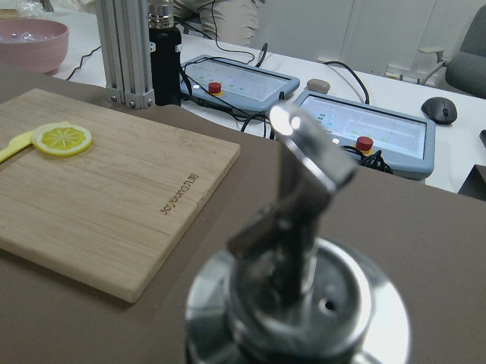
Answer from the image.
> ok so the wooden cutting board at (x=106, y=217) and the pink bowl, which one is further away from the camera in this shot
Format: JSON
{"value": "pink bowl"}
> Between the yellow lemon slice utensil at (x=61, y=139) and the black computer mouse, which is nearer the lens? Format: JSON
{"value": "yellow lemon slice utensil"}
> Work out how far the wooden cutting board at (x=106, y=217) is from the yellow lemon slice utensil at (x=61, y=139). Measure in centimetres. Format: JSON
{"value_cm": 14.1}
